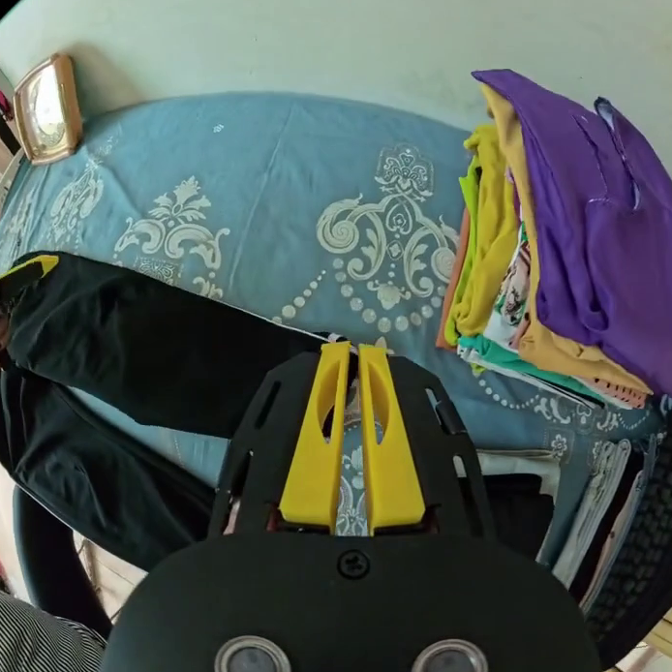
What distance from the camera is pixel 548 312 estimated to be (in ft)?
0.439

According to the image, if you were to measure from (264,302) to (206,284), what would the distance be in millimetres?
95

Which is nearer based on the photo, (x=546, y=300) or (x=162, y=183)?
(x=546, y=300)

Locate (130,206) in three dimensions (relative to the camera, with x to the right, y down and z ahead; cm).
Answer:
(-38.2, -24.3, 39.1)

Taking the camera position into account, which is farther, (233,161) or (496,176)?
(233,161)

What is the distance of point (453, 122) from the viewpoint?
0.425 meters

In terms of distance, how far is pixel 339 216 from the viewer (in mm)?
377

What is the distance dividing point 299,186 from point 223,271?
0.174 m

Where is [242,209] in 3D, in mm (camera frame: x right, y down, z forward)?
(-144, -194, 382)

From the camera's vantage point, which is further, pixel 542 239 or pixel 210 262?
pixel 210 262

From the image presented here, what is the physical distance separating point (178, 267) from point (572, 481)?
2.321 feet

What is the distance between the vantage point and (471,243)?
1.024ft

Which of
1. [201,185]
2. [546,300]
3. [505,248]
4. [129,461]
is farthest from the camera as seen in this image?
[201,185]

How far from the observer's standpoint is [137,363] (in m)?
0.332

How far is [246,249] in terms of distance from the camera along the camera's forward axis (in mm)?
370

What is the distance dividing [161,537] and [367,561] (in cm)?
42.7

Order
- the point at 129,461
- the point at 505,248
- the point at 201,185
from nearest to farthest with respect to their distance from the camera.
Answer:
the point at 505,248, the point at 129,461, the point at 201,185

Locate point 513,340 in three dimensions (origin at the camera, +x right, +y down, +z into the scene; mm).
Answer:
(143, 1, 189)

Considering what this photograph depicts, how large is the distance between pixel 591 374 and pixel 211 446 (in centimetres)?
40.9

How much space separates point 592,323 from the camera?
0.366 feet

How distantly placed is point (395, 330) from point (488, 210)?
18.2 centimetres

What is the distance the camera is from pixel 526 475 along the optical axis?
0.255 m

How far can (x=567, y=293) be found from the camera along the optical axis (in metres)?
0.128
